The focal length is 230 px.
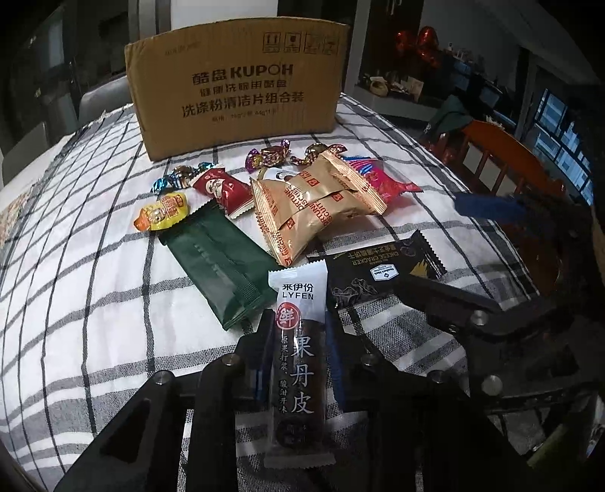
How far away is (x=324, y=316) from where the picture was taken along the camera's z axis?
0.115 metres

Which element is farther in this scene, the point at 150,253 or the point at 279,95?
the point at 279,95

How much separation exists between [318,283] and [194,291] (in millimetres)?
78

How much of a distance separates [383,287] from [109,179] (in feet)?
1.047

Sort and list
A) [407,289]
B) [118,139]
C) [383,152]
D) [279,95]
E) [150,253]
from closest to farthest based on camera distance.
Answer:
[407,289] < [150,253] < [279,95] < [383,152] < [118,139]

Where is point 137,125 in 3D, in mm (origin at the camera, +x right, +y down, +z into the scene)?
(-310, -253, 310)

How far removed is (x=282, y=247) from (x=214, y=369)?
8.7cm

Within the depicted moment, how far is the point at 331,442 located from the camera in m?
0.090

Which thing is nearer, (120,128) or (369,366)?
(369,366)

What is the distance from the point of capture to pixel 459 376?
0.109 m

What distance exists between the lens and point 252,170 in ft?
0.687

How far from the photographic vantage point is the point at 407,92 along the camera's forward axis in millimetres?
1809

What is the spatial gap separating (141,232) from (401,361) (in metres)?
0.210

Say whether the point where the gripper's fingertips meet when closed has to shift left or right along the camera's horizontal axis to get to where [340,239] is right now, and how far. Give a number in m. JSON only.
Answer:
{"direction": "right", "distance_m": 0.030}

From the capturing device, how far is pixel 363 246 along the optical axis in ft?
0.542

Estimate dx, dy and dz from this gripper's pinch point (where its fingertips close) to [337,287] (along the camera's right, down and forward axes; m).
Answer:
(0.022, -0.017, 0.003)

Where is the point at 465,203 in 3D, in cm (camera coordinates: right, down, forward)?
(12.1, -3.9, 13.5)

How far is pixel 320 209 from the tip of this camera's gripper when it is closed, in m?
0.066

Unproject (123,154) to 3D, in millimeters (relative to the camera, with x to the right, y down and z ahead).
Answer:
(-257, -150, 241)

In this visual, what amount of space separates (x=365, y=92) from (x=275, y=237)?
7.984 ft

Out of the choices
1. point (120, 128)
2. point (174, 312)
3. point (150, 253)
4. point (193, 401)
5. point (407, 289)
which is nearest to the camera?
point (193, 401)

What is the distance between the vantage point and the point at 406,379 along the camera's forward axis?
0.221ft

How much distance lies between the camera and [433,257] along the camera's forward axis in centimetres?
14.9

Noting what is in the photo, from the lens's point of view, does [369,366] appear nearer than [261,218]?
Yes

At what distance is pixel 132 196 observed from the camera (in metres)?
0.185

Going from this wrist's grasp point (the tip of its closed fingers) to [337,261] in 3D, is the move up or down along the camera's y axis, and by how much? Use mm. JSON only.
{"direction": "up", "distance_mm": 32}

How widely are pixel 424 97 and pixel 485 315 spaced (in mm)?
3133
